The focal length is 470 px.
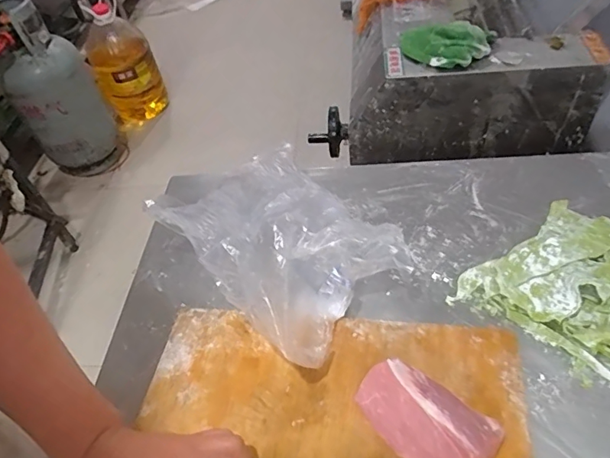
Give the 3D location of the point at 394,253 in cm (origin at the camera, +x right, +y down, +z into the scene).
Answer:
(9.9, 2.8, 51.5)

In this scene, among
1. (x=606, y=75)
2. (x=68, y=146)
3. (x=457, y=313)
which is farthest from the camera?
(x=68, y=146)

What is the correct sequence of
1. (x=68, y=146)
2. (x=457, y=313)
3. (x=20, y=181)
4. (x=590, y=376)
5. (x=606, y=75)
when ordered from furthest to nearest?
(x=68, y=146) > (x=20, y=181) > (x=606, y=75) > (x=457, y=313) > (x=590, y=376)

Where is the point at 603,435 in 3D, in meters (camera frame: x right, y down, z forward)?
(0.278, 0.193, 0.430)

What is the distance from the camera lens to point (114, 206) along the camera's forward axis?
2.16m

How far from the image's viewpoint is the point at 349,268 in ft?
1.69

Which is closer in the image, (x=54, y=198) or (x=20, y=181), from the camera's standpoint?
(x=20, y=181)

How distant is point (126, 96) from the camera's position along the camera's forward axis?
92.09 inches

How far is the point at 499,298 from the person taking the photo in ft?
1.74

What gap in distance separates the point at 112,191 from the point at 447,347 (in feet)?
6.55

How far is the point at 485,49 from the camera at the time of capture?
30.16 inches

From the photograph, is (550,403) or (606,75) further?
(606,75)

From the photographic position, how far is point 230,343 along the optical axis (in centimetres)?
51.6

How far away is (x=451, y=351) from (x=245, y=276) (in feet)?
0.74

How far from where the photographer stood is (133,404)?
50.2 cm

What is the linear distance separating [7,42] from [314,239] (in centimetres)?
183.7

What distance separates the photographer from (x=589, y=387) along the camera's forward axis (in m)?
0.46

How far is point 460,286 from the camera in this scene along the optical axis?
554 mm

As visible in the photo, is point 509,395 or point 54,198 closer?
point 509,395

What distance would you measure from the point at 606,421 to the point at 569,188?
32.8 centimetres

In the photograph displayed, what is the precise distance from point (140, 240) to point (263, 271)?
1804 millimetres

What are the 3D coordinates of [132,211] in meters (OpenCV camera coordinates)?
(-0.782, -0.079, 2.143)

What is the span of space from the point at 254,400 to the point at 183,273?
0.717ft
